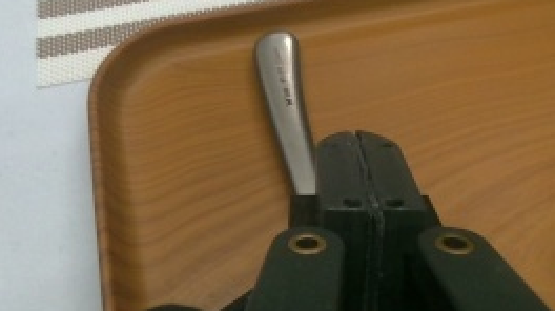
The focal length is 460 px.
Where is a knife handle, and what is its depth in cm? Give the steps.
Location: (282, 87)
Opposite edges: (271, 117), (304, 112)
Size in pixels = sqrt((304 - 271)^2 + (117 - 112)^2) = 33 px
Actual size: about 1.1 cm
Distance from the camera = focal length * actual size / size in pixels = 460 * 1.1 / 33 = 15.3 cm
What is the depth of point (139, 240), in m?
0.136
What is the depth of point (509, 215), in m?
0.149
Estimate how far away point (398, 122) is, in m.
0.166
